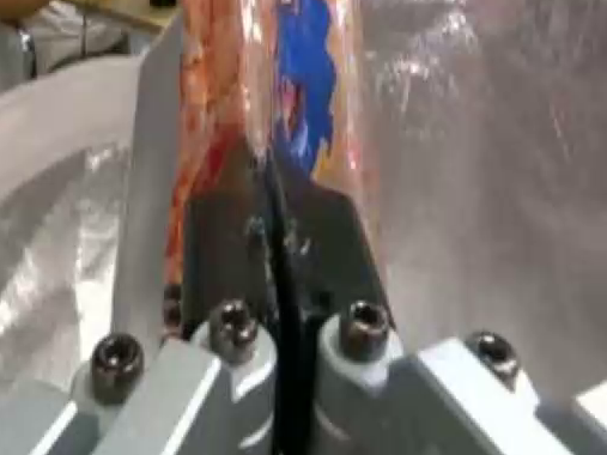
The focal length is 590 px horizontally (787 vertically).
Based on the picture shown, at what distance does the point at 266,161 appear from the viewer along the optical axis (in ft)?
0.470

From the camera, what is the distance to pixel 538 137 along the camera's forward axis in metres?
0.277

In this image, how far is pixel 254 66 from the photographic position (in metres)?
0.144

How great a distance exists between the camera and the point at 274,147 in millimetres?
147

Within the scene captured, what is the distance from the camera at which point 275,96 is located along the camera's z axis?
15.0cm

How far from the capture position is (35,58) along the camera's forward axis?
1576 mm
